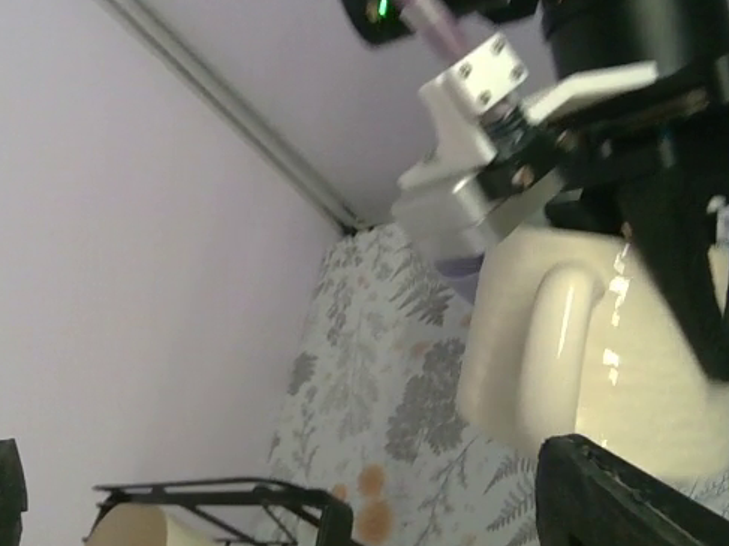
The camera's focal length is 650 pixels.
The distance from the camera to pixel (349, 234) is 93.3 centimetres.
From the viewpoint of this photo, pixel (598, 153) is 22.8 centimetres away.
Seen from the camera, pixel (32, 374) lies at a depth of 52.5 centimetres.
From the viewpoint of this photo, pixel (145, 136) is 68.3 centimetres away.
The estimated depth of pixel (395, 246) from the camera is 80.9 centimetres.
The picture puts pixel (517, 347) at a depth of 24.6 centimetres.
